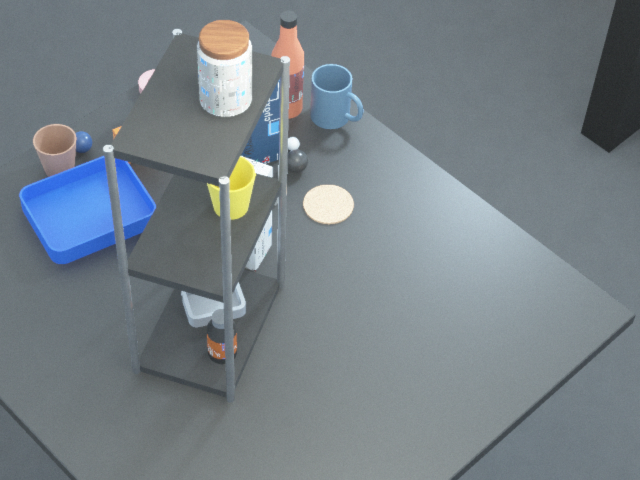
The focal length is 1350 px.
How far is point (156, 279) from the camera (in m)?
1.993
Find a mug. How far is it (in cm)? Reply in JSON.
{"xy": [332, 97], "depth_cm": 250.2}
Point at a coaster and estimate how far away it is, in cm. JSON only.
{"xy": [328, 204], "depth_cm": 244.4}
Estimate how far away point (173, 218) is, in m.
2.060
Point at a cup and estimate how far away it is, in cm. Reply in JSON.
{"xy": [55, 148], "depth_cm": 247.7}
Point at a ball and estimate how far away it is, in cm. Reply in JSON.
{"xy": [297, 161], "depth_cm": 246.3}
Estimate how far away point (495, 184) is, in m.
3.535
